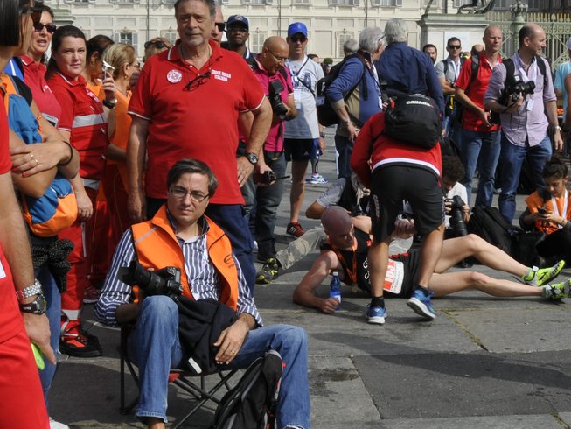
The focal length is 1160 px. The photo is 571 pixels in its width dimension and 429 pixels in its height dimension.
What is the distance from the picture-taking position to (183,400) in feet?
18.6

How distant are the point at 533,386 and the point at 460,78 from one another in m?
7.00

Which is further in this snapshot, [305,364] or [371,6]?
[371,6]

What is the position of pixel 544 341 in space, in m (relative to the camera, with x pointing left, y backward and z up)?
(-1.56, -6.97, -0.76)

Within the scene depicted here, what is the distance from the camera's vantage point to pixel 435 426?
534 centimetres

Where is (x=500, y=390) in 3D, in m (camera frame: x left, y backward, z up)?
(-1.10, -5.94, -0.90)

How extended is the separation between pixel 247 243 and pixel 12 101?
2.07 metres

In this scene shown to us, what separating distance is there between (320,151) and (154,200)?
6.96 m

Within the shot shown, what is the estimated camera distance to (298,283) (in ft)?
29.0

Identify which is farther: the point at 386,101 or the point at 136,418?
the point at 386,101

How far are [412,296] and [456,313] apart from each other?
46cm

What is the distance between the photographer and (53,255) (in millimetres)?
5176

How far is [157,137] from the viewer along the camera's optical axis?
6283 mm

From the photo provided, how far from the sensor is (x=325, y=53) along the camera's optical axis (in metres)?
74.4

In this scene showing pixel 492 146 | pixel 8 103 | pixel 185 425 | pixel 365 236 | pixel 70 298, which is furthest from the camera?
pixel 492 146

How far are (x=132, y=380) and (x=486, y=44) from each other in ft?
22.5

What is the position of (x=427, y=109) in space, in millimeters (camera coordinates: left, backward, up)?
(-888, -7259, 655)

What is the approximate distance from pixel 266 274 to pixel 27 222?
4248 mm

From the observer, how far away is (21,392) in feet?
10.7

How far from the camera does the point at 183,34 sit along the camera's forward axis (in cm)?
624

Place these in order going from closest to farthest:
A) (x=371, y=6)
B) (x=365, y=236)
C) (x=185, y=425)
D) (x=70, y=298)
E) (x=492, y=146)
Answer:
(x=185, y=425), (x=70, y=298), (x=365, y=236), (x=492, y=146), (x=371, y=6)

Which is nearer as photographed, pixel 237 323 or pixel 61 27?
pixel 237 323

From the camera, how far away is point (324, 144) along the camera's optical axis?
2699 centimetres
